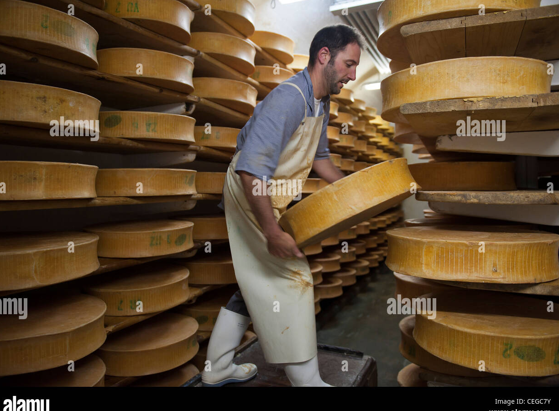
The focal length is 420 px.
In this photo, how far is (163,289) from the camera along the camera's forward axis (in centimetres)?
204

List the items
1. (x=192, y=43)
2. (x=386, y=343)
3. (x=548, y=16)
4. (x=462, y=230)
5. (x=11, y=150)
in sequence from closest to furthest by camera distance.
(x=548, y=16) < (x=462, y=230) < (x=11, y=150) < (x=192, y=43) < (x=386, y=343)

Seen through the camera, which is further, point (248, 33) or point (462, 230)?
point (248, 33)

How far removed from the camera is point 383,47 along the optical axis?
1897mm

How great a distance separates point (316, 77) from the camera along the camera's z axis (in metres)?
1.73

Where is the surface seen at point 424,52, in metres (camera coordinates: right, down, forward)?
(0.60, -0.63, 1.74)

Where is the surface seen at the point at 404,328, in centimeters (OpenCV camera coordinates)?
(59, 58, 198)

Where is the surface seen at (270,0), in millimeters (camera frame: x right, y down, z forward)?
(-83, -1947, 3977)

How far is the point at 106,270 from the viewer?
188 centimetres

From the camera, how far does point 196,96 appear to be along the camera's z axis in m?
2.36

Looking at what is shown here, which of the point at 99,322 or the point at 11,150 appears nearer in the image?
the point at 99,322

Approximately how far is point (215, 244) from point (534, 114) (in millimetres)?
1980

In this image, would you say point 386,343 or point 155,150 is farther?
point 386,343

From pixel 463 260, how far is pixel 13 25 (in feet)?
5.77

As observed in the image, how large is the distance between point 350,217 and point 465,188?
2.19ft

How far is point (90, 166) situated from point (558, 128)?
1.92 meters

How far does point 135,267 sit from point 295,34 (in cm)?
317

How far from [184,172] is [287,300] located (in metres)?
0.94

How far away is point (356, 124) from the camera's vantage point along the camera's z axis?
5059 mm

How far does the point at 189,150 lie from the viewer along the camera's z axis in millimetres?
2326

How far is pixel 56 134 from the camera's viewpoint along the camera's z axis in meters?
1.62

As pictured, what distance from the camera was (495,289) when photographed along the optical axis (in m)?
1.40

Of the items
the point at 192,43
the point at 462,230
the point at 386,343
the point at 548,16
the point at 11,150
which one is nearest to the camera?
the point at 548,16
